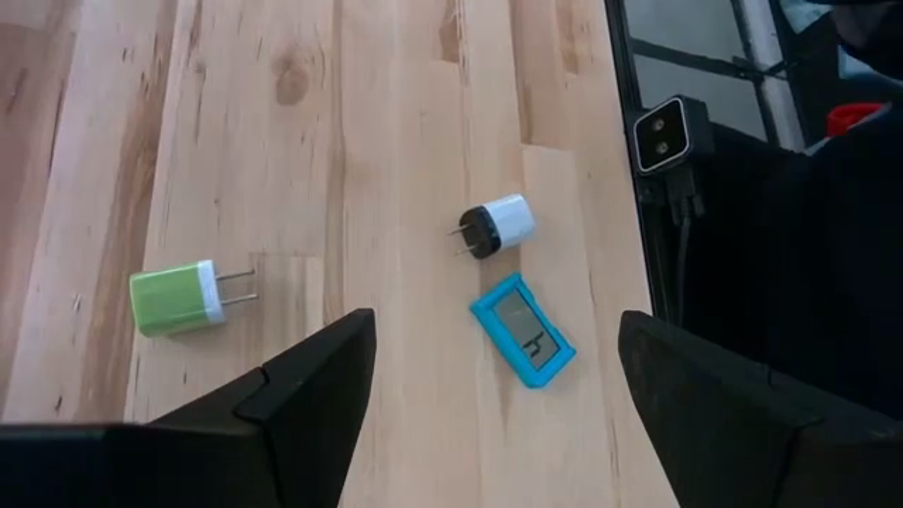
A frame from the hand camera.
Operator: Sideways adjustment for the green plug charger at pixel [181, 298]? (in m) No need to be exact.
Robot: 0.13 m left
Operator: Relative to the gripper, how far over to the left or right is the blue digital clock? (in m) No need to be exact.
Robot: 0.03 m right
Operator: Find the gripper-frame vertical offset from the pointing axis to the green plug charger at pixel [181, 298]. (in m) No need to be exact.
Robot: 0.03 m down
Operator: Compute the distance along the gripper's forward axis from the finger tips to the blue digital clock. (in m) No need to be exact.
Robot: 0.15 m
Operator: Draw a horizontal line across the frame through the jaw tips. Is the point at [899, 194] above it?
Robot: yes
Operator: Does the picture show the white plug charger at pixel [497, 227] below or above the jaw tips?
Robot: above
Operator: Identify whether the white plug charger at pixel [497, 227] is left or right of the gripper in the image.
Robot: right
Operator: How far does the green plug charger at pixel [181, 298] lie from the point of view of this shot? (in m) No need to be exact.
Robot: 0.20 m
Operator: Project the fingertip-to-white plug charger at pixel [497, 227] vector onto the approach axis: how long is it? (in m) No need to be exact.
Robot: 0.16 m
